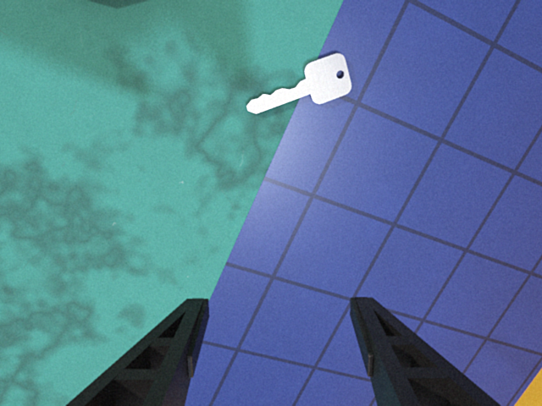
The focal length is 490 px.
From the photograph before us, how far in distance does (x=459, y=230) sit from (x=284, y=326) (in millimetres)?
115

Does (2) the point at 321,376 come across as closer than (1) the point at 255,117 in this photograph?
No

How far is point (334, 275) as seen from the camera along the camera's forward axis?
0.28 m

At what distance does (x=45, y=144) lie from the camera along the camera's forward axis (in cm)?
21.9

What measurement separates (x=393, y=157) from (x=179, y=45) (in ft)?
0.39

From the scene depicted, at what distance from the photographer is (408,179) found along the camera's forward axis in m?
0.26

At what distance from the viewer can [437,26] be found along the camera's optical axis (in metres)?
0.23

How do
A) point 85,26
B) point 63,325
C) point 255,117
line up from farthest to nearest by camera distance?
point 63,325 → point 255,117 → point 85,26

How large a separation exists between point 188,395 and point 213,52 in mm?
198

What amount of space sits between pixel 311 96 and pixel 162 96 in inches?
2.71

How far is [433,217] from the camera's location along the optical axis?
0.27 m

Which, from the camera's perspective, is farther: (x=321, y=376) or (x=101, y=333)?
(x=321, y=376)

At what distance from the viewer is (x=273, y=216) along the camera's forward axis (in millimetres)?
254

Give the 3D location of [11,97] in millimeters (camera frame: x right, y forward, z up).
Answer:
(-111, 209, 45)

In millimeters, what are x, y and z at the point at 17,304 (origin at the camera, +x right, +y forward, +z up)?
(-129, 247, -52)

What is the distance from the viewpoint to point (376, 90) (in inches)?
9.31

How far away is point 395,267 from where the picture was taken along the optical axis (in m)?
0.28

